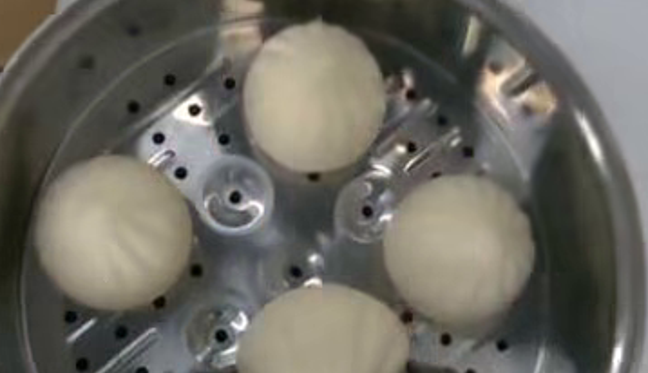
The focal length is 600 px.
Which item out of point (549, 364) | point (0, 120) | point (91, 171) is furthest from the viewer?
point (549, 364)

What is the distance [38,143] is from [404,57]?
0.196m

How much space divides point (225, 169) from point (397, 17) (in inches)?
4.72

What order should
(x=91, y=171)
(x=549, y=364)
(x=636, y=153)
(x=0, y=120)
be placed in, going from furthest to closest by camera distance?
1. (x=636, y=153)
2. (x=549, y=364)
3. (x=91, y=171)
4. (x=0, y=120)

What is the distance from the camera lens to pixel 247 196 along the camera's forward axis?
1.049ft

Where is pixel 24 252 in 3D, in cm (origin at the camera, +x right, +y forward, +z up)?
(-15.3, 29.5, -3.4)

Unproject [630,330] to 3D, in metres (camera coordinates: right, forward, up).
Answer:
(0.131, 0.254, -0.062)

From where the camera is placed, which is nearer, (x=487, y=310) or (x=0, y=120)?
(x=0, y=120)

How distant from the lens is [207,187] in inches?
12.56

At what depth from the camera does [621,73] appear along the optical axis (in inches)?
20.90

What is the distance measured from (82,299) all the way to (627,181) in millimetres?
257

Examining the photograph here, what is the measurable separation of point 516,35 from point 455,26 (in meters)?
0.031

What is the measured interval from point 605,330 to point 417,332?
9.2 cm

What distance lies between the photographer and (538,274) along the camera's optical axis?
32.0 centimetres

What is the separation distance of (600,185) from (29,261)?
0.919 feet

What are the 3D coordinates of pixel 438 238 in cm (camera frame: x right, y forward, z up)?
(5.5, 28.8, -2.5)

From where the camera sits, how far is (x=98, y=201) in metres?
0.266

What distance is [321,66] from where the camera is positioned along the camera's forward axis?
0.299 meters

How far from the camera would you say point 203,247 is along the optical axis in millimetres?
311

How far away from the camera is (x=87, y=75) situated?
30.1 cm

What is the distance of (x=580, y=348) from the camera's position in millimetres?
281

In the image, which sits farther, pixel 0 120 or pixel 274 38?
pixel 274 38

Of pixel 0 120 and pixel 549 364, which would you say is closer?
pixel 0 120
